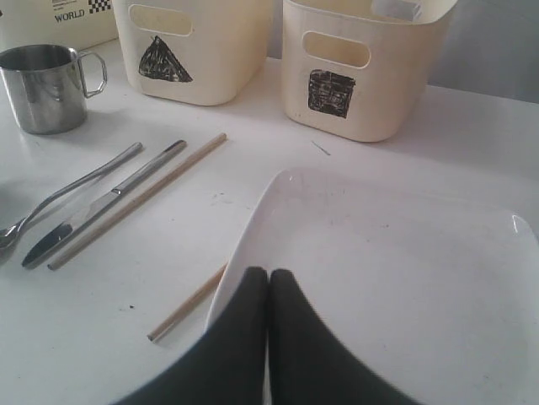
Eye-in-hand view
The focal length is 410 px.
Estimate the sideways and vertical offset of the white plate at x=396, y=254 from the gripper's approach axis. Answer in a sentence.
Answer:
The gripper should go 11.4 cm to the right and 11.3 cm down.
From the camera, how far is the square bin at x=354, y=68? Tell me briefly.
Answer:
Close to 46.4 cm.
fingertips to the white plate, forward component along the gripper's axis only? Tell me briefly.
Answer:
About 21.6 cm, forward only.
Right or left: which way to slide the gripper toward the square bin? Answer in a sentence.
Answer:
That's right.
